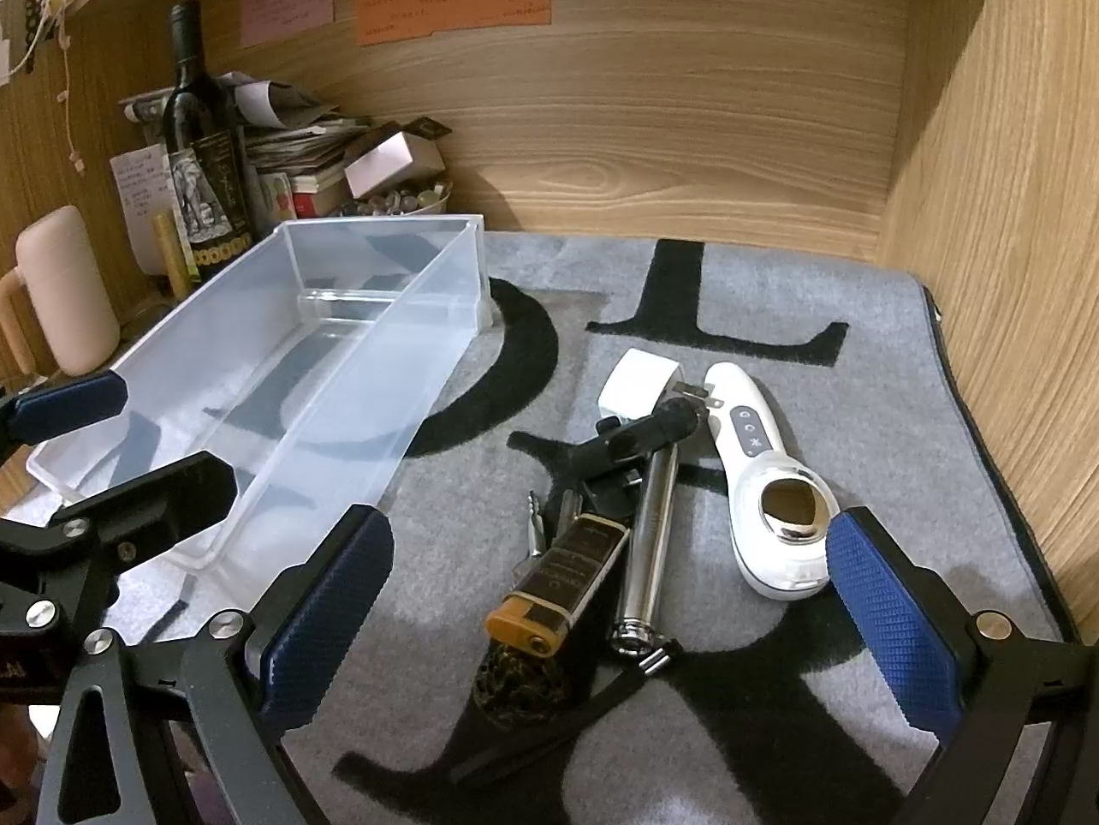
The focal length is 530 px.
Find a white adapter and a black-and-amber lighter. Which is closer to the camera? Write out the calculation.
White adapter: at (640, 383), depth ~ 25.2 cm
Black-and-amber lighter: at (561, 584), depth ~ 16.5 cm
Depths: 16.5 < 25.2
Closer to the camera: black-and-amber lighter
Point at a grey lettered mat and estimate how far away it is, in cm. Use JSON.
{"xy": [793, 743], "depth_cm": 13.6}
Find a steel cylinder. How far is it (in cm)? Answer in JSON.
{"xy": [651, 546], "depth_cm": 19.7}
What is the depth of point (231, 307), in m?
0.281
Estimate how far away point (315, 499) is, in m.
0.177
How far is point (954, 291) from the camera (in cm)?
29.4
